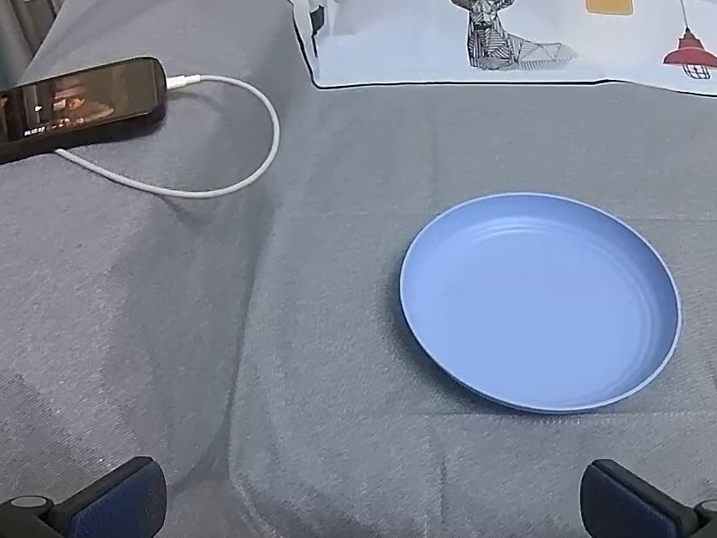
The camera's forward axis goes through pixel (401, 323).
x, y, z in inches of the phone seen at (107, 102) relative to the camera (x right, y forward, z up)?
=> (-6.5, 13.8, 4.9)
